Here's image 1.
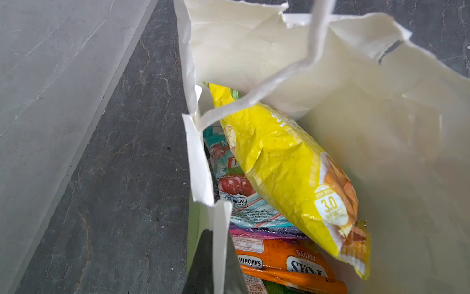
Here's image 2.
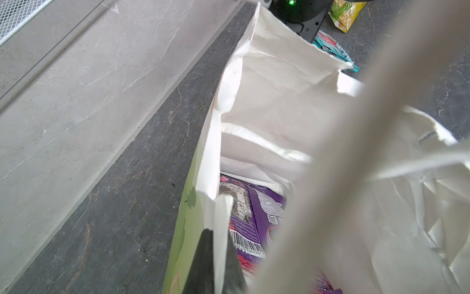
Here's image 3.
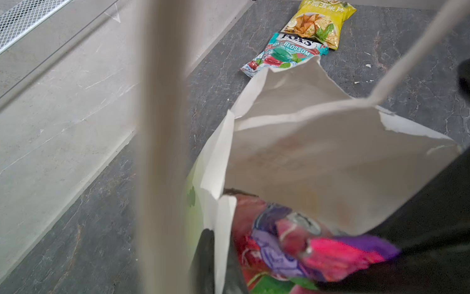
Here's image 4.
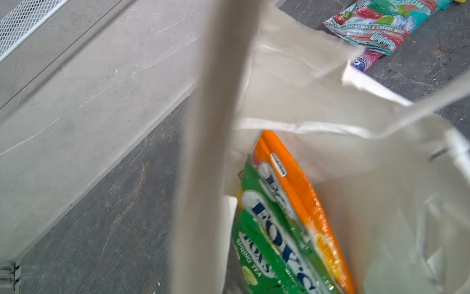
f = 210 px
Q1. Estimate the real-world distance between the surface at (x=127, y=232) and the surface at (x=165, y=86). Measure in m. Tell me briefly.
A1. Around 0.302 m.

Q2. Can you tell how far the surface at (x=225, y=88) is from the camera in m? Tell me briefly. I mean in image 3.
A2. Looks like 0.501 m.

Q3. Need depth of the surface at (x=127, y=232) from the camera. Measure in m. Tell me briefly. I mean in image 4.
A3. Depth: 0.403 m.

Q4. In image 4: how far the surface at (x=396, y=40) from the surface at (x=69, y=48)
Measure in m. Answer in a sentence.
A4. My estimate is 0.559 m.

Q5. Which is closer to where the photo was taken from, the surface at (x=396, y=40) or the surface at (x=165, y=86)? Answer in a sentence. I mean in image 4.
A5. The surface at (x=396, y=40) is closer.

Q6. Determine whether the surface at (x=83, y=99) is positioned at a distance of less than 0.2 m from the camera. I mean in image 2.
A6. nope

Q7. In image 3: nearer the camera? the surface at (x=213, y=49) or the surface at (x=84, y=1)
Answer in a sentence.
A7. The surface at (x=84, y=1) is closest.

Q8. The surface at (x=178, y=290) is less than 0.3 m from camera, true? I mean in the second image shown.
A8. yep

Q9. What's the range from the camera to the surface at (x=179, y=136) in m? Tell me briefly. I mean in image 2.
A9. Roughly 0.450 m from the viewpoint.

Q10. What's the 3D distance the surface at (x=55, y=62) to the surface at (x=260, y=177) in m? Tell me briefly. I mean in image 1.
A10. About 0.402 m.

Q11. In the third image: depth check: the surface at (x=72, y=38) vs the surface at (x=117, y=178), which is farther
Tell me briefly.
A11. The surface at (x=117, y=178).

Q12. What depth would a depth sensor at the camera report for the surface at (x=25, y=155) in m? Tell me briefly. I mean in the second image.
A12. 0.361 m.

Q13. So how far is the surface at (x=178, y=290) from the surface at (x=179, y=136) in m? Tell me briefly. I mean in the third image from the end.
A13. Roughly 0.362 m.

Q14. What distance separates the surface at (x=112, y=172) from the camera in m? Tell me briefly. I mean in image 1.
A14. Approximately 0.383 m.

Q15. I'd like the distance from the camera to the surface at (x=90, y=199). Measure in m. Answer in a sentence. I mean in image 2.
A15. It's about 0.449 m away.

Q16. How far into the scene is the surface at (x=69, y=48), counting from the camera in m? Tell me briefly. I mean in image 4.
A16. Around 0.326 m.

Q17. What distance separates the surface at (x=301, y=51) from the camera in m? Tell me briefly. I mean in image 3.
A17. About 0.453 m from the camera.

